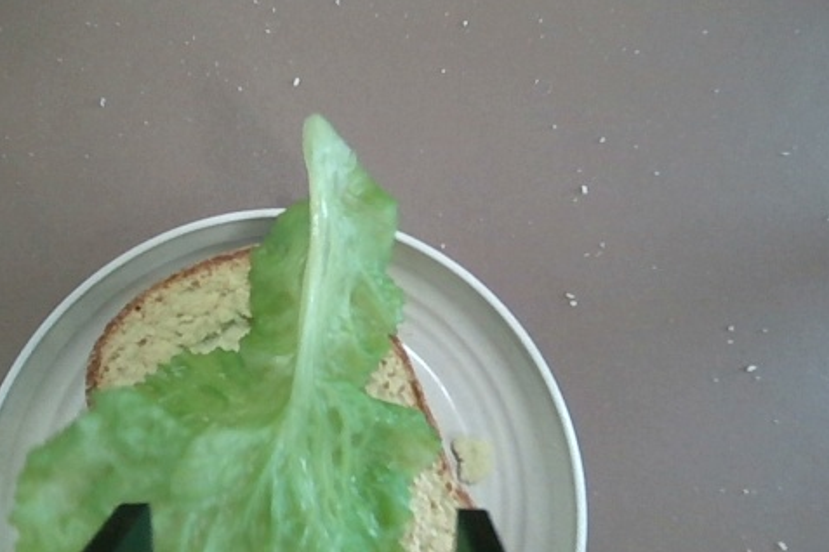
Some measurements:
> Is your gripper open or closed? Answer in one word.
Open
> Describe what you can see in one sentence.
A green lettuce leaf lies over a slice of bread on a pale round plate, which sits on a brownish-grey surface scattered with crumbs, with two dark gripper fingertips at the bottom edge.
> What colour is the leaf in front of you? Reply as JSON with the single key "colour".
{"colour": "green"}
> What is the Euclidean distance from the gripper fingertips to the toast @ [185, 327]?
9.2 centimeters
